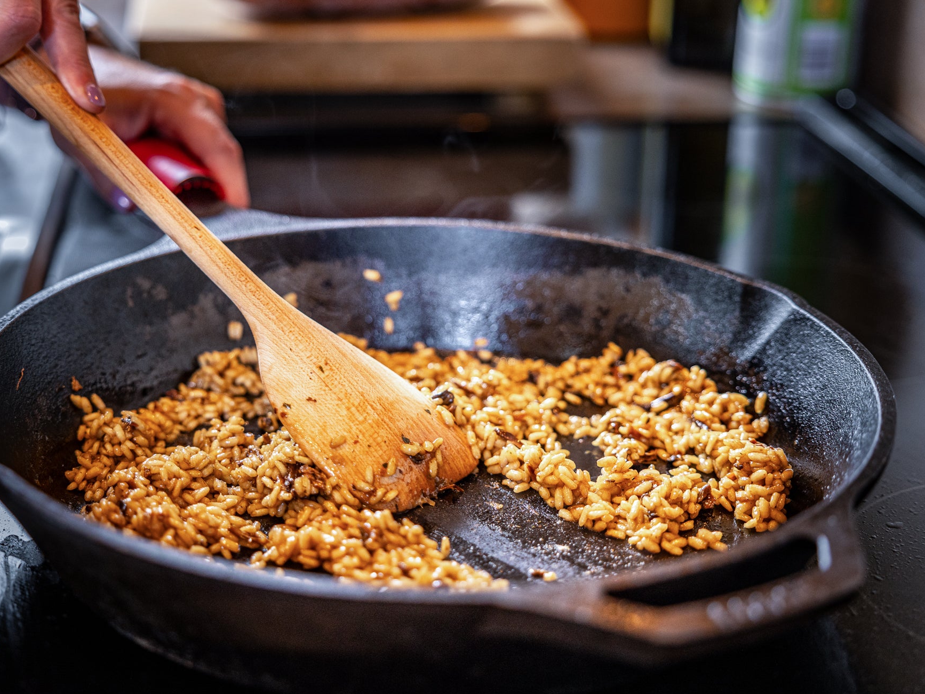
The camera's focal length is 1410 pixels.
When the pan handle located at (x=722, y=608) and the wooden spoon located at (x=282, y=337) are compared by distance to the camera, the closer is the pan handle.
